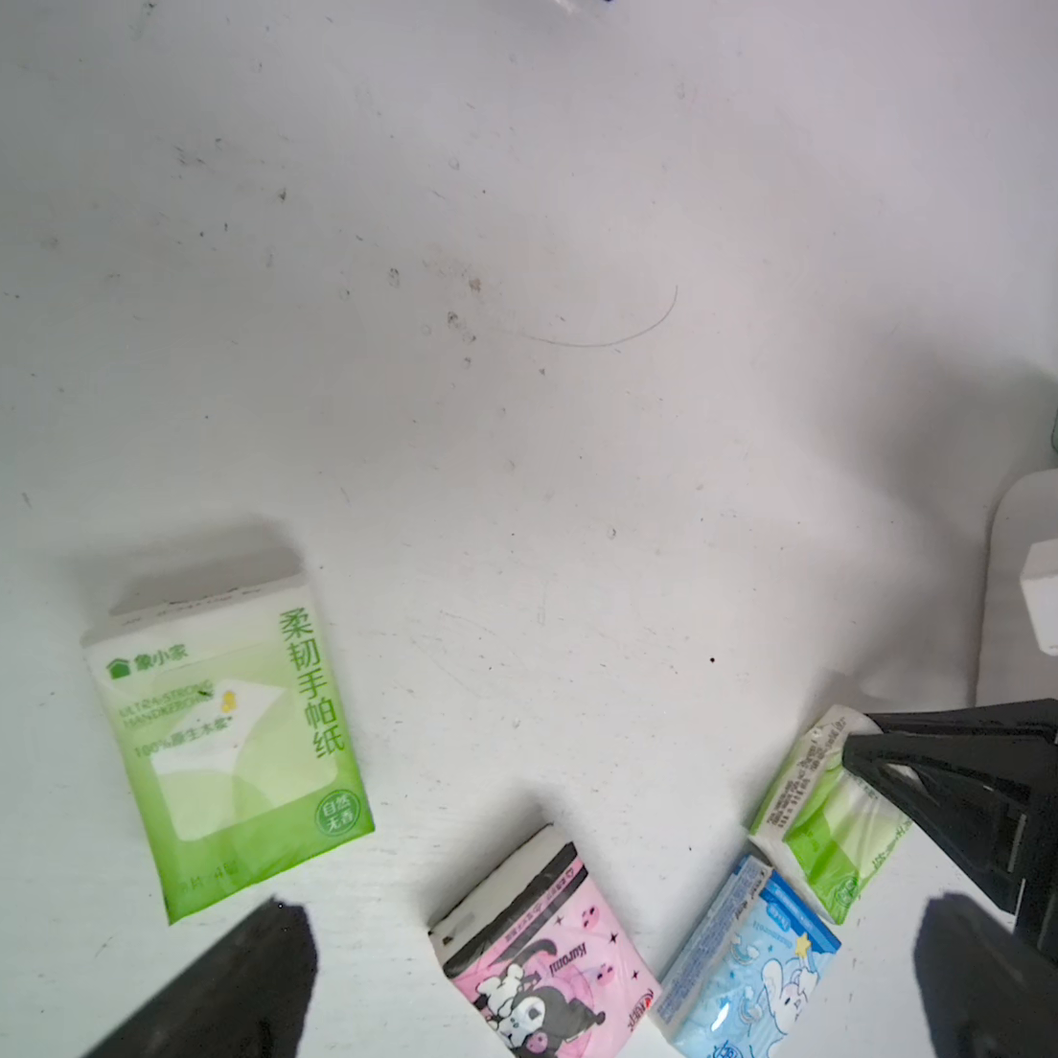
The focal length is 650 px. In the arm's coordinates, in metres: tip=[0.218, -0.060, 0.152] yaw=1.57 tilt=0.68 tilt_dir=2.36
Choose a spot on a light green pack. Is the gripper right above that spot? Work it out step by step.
Light green pack: at (212, 673)
Going straight down, the gripper lands at: (413, 719)
Offset right in the picture: about -0.057 m
Offset up in the picture: about 0.024 m
Picture right, in the arm's axes = (cos(yaw), sin(yaw)) = (cos(1.57), sin(1.57)) = (0.001, 1.000)
Picture up, in the arm's axes = (-sin(yaw), cos(yaw)) = (-1.000, 0.001)
Move = offset right * picture right + offset up * picture up = -0.057 * (0.001, 1.000) + 0.024 * (-1.000, 0.001) = (-0.024, -0.057) m
Goal = tip + move = (0.218, -0.060) + (-0.024, -0.057) = (0.194, -0.117) m
Length of the move = sqrt((-0.024)^2 + (-0.057)^2) = 0.062 m
Lined up (within 0.02 m)? 0.062 >= 0.02, so no
